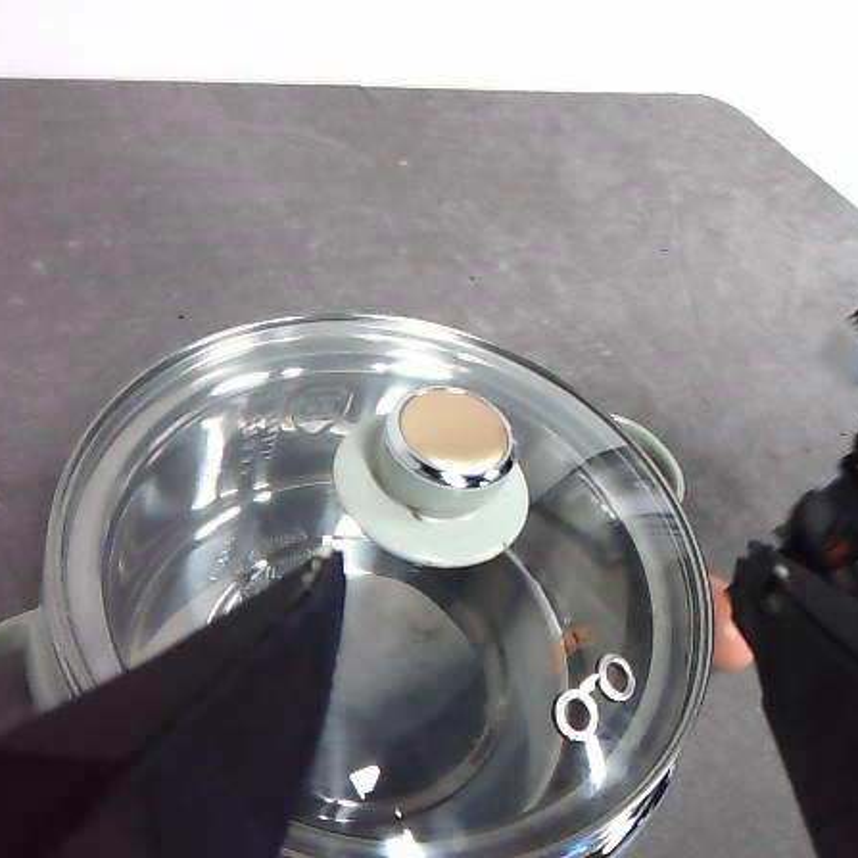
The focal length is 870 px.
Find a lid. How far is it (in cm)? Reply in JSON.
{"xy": [526, 632], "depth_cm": 40.4}
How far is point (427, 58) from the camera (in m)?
0.865
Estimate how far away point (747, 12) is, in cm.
106.6
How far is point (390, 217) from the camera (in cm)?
70.3
